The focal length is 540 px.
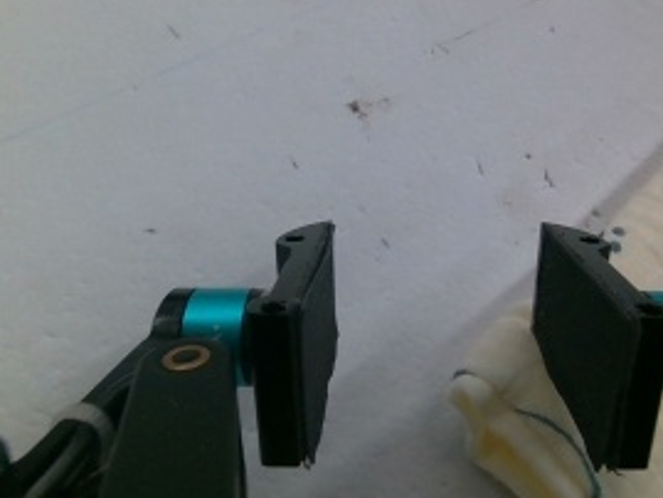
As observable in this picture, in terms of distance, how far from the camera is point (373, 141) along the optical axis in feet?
0.487

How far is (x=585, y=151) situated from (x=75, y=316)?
14.3 centimetres

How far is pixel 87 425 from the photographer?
0.068 m

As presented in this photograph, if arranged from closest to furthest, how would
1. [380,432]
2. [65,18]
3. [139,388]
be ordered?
[139,388] < [380,432] < [65,18]

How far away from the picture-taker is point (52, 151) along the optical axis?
135 millimetres

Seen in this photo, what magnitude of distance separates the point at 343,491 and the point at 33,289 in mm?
77

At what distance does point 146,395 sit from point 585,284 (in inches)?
2.43

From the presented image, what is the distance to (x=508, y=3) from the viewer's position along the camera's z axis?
186 millimetres

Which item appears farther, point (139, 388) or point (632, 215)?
point (632, 215)

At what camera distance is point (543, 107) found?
163 mm

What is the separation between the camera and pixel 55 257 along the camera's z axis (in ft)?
0.402

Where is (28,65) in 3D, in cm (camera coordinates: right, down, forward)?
(-7.9, -4.8, 14.7)

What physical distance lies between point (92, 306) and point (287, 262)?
0.053 metres

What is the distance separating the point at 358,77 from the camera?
0.159 m

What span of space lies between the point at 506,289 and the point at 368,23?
98 millimetres

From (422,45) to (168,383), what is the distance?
0.461 feet

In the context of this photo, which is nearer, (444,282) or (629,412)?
(629,412)

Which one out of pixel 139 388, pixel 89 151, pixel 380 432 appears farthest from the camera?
pixel 89 151

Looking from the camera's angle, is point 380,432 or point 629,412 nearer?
point 629,412

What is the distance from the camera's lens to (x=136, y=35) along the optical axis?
6.16 inches

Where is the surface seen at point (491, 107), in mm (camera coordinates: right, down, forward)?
(50, -44, 160)

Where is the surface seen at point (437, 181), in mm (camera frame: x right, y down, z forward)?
(29, -19, 144)

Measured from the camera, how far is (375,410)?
114 mm
